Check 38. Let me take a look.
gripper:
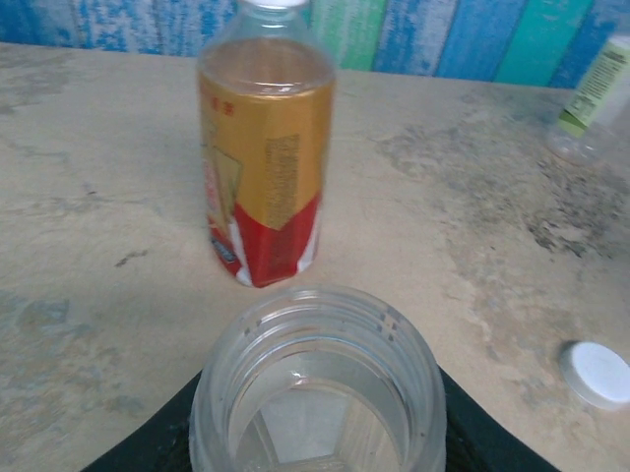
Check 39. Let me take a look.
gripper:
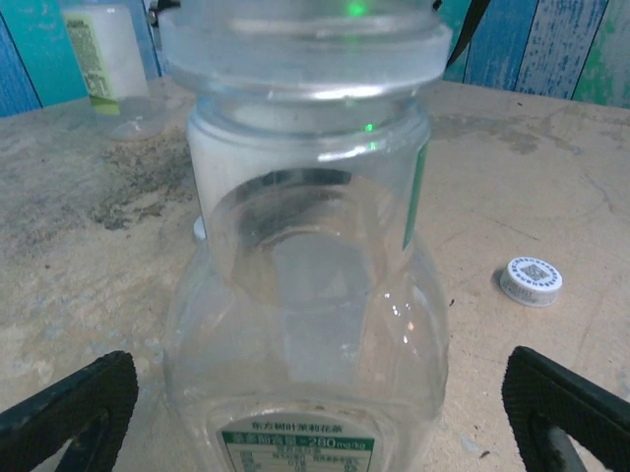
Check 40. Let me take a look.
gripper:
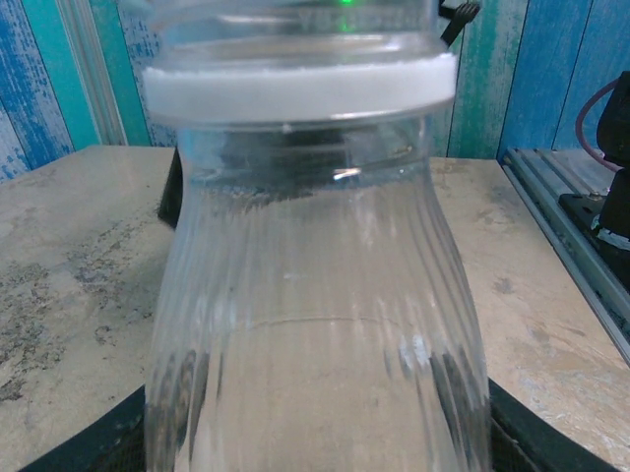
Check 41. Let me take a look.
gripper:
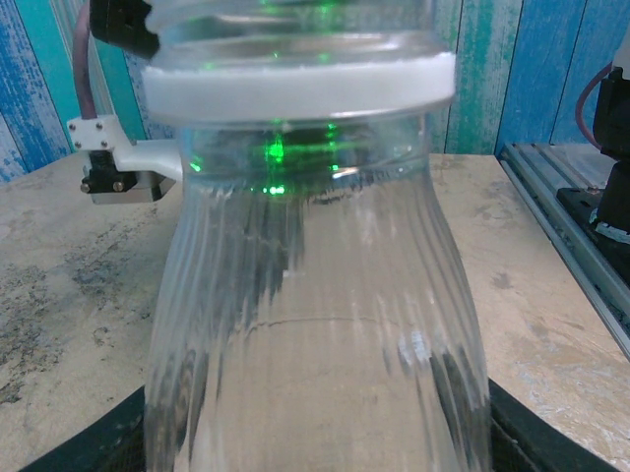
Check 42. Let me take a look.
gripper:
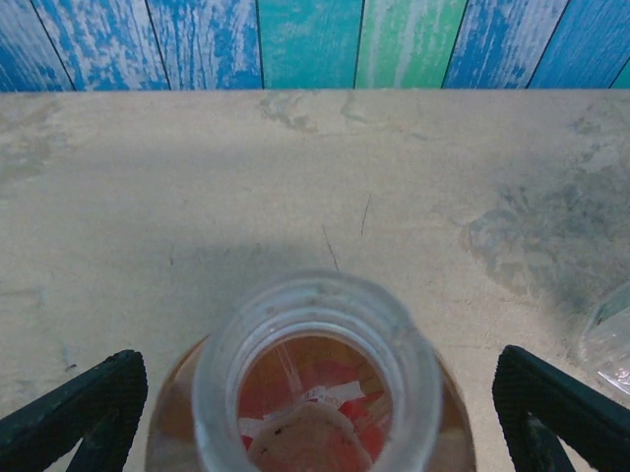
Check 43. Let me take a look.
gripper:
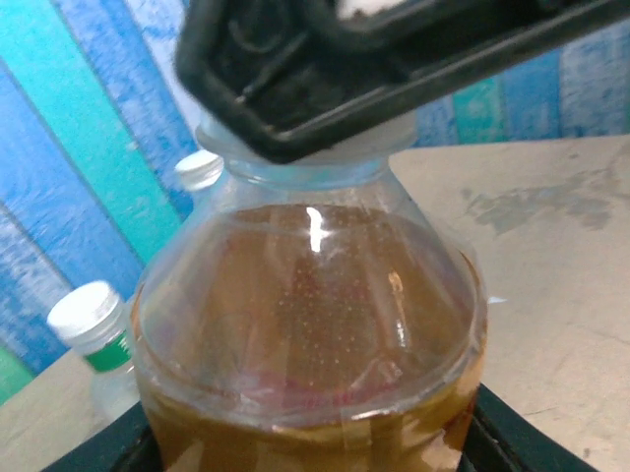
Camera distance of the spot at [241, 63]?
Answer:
~0.045 m
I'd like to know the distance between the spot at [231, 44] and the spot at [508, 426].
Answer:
~0.070 m
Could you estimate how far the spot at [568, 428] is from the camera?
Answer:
~0.242 m
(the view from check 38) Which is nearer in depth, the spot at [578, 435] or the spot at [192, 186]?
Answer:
The spot at [578, 435]
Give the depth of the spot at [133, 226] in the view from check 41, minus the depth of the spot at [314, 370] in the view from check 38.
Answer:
0.323 m
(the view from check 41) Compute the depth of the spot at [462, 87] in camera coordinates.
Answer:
~0.600 m
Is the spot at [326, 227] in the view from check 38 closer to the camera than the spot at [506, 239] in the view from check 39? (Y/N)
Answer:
N
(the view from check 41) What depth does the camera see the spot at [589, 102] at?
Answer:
~0.575 m
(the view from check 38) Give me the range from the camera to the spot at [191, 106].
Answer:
~0.407 m
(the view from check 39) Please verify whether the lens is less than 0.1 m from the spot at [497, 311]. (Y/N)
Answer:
N
